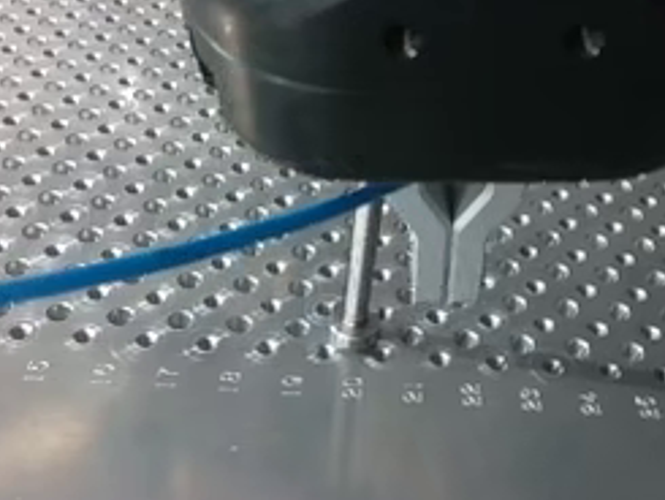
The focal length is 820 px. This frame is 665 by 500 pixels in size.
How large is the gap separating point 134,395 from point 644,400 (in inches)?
6.63

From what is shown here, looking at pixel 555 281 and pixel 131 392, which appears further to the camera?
pixel 555 281

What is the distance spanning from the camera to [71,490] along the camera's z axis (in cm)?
23.9

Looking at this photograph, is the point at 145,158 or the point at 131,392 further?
the point at 145,158

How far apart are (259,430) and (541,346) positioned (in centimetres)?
10.5

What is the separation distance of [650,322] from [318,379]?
5.04 inches

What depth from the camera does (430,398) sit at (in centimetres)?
27.0

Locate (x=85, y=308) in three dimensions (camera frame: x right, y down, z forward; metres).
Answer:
(-0.085, 0.020, 0.290)

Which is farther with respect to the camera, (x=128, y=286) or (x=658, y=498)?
(x=128, y=286)

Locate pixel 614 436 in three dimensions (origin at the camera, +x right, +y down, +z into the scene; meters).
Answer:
(0.091, 0.060, 0.263)

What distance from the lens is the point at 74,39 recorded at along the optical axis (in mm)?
425

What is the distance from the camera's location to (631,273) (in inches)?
12.70

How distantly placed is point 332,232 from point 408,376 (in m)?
0.077

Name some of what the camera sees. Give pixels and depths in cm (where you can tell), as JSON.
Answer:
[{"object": "post", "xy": [359, 273], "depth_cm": 26.6}, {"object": "blue cable", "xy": [71, 278]}]

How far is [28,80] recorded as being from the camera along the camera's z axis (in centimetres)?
39.4

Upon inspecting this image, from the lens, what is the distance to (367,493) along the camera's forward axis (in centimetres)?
24.3

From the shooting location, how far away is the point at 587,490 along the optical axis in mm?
247

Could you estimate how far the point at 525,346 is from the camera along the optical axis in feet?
0.958
